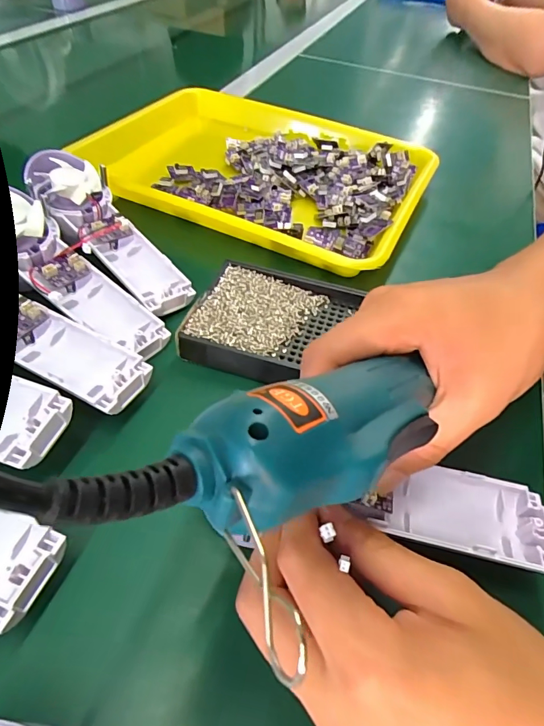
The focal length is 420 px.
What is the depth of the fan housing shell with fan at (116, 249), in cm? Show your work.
Edge pixels: (40, 151), (170, 313)
True size ≈ 16.5 cm
Size in the image = √((170 - 40)² + (313 - 151)²) = 208 px
Depth = focal length · true size / size in the image = 420 · 16.5 / 208 = 33.3 cm
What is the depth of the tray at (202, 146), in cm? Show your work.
Edge pixels: (63, 148), (390, 257)
True size ≈ 37.3 cm
Size in the image = √((390 - 63)² + (257 - 148)²) = 345 px
Depth = focal length · true size / size in the image = 420 · 37.3 / 345 = 45.4 cm
